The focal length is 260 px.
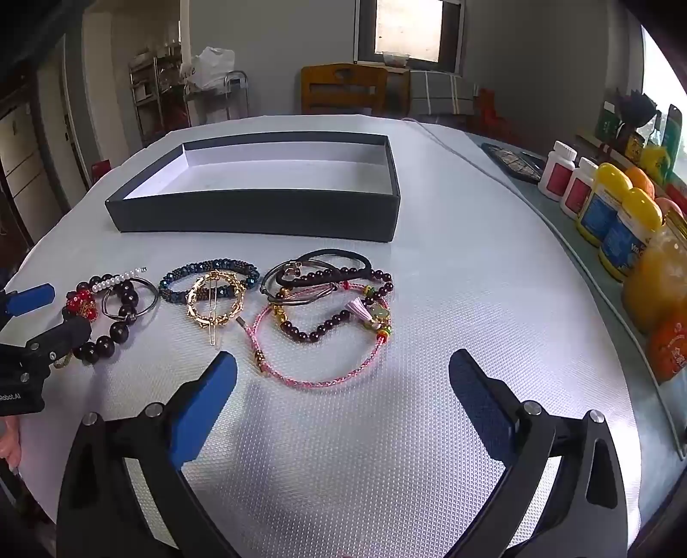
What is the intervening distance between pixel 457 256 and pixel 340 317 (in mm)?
112

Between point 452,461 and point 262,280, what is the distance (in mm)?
155

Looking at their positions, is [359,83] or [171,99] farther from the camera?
[171,99]

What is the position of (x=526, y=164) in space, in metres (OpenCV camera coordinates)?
(0.366, -0.231, 0.385)

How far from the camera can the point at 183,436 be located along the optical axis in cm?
5.8

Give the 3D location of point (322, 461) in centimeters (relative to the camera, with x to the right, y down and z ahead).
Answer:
(-0.8, 8.0, 9.8)

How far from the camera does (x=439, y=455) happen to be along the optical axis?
0.098 meters

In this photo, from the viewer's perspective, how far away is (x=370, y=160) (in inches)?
12.26

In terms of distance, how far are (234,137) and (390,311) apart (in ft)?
1.016

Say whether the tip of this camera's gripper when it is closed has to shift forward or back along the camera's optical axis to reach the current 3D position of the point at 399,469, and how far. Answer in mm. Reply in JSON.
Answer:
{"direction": "back", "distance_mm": 34}

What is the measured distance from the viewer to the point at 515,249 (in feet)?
0.682

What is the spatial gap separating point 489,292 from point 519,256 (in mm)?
72

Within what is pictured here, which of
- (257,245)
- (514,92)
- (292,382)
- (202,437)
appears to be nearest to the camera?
(202,437)

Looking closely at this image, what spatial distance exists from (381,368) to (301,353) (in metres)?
0.043

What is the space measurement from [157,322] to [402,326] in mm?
159

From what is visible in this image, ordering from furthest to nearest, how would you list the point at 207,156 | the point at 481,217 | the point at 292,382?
1. the point at 207,156
2. the point at 481,217
3. the point at 292,382

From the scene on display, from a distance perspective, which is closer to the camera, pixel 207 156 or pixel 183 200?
pixel 183 200

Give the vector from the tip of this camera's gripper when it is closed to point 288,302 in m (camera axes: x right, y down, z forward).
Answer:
(-0.030, -0.025, 0.019)

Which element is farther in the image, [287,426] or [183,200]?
[183,200]

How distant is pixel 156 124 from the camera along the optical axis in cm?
169.9

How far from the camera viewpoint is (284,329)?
0.143 m

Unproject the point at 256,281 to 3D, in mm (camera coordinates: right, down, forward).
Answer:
(-56, 0, 172)

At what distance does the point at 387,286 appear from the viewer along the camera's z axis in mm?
164

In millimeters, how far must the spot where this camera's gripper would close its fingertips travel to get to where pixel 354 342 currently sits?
15

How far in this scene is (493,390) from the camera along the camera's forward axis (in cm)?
7.1

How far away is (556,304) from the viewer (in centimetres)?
16.2

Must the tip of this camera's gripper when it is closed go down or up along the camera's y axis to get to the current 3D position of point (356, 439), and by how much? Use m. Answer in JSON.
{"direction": "down", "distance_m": 0.036}
